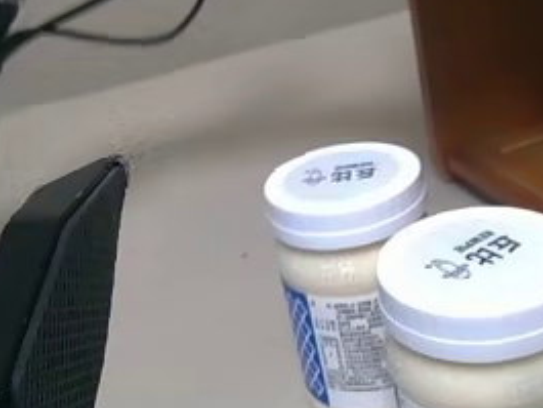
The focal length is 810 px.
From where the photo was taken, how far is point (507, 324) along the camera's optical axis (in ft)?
0.660

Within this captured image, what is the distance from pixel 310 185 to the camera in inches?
11.23

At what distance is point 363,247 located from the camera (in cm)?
27.1

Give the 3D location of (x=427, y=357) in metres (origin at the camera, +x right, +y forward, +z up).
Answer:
(0.041, 0.216, -0.040)

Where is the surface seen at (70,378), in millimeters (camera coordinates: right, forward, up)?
(-21, 85, -18)

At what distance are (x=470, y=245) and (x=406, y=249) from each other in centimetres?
1.8

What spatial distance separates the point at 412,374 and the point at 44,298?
159 millimetres

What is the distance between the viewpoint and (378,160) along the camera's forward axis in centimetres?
28.9

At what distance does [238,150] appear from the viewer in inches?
21.62

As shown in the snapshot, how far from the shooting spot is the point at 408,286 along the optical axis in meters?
0.218

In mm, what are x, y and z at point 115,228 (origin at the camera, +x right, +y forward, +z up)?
(-20, 106, -3)

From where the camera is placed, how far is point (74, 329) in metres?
0.087

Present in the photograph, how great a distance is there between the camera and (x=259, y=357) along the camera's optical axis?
0.358 m

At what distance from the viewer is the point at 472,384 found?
0.688ft
